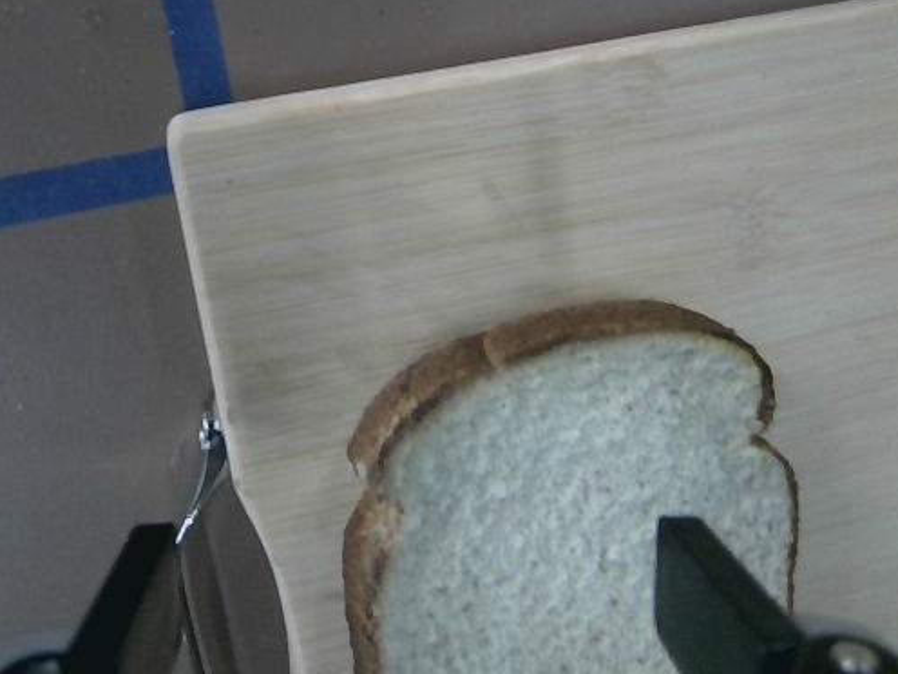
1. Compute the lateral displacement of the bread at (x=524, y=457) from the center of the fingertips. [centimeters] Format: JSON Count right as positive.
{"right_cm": 2.4}
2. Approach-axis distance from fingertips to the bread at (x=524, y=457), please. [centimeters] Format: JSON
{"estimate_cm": 1.7}
